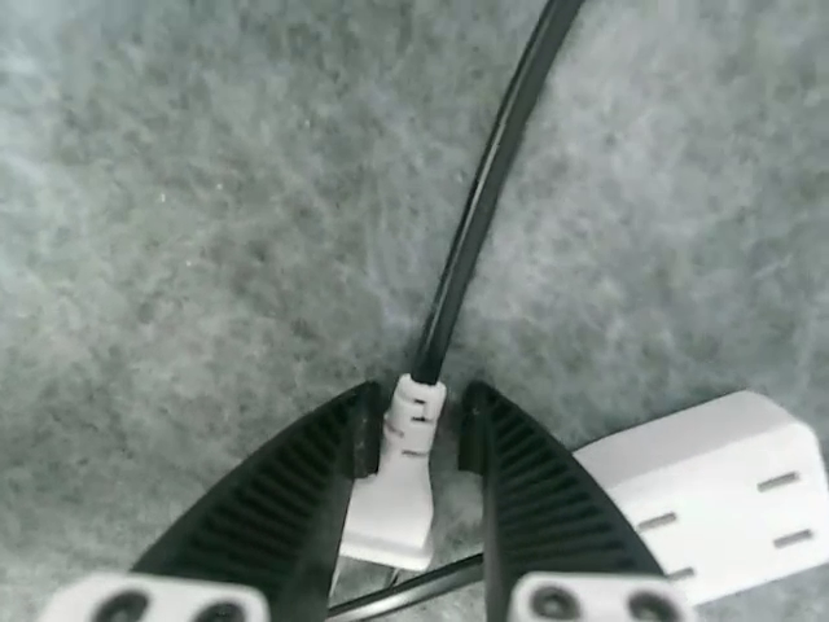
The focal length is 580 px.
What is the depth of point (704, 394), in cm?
11.9
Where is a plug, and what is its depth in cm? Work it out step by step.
Position in the image: (395, 499)
Opposite edges: (382, 564), (421, 385)
Apparent span = √((421 − 382)² + (564 − 385)²) = 183 px
Actual span ≈ 3.9 cm
Depth = focal length × actual span ÷ apparent span = 580 × 3.9 ÷ 183 = 12.4 cm
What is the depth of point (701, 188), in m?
0.11
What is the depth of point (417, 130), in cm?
10.4
